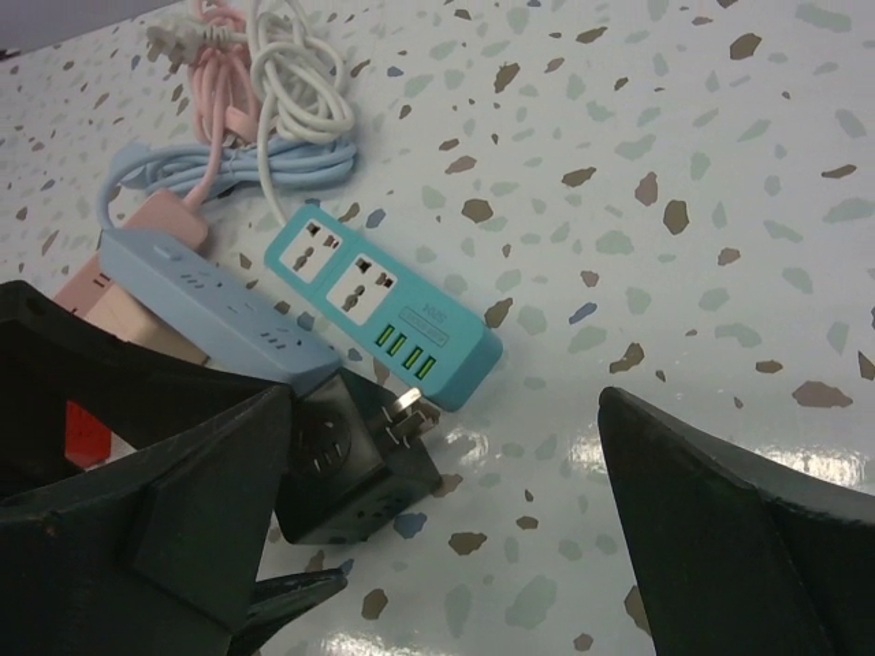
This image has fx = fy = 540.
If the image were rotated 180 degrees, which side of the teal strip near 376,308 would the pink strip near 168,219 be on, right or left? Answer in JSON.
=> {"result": "right"}
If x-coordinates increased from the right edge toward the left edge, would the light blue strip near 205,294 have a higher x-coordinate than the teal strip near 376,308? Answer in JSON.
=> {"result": "yes"}
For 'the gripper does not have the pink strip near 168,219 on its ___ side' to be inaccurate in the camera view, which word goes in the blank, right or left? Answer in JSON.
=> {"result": "left"}
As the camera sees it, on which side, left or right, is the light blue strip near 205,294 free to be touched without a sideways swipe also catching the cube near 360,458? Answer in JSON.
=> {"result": "left"}
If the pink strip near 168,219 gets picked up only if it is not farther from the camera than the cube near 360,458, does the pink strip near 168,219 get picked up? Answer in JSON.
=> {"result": "no"}
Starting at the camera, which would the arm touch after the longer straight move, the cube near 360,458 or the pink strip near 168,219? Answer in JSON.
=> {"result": "the pink strip"}
